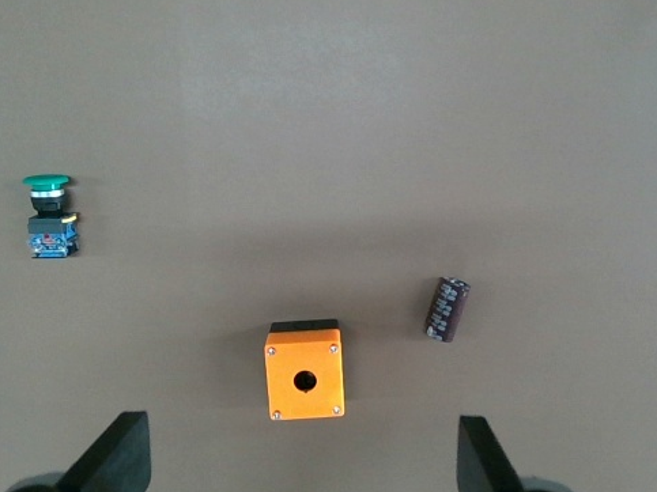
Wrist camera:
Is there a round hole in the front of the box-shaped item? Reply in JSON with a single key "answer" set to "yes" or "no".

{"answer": "yes"}

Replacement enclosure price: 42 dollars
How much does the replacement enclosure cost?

42 dollars

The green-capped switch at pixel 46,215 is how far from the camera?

505 mm

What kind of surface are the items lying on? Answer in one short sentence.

They are lying on a plain, smooth grey surface.

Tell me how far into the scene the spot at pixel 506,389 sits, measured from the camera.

577 mm

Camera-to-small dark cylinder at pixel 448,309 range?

529 mm

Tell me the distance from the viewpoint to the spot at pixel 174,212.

531 mm

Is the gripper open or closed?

It is open

